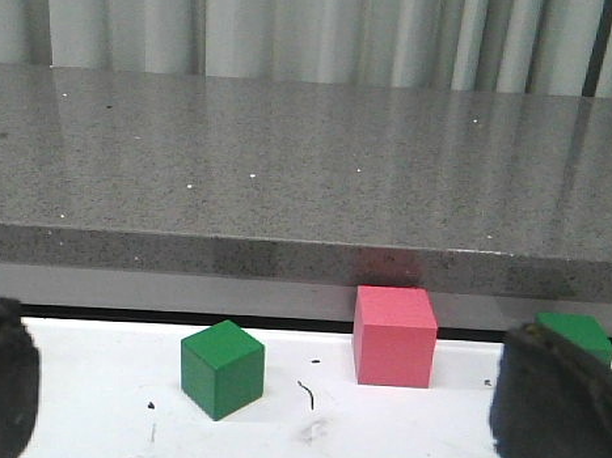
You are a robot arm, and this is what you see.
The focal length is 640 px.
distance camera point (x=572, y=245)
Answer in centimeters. 59.6 cm
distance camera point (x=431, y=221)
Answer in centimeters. 62.2 cm
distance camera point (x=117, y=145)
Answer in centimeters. 76.0 cm
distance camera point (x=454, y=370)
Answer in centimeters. 56.8 cm
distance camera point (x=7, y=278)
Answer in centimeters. 58.6 cm
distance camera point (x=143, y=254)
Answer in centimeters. 57.3 cm
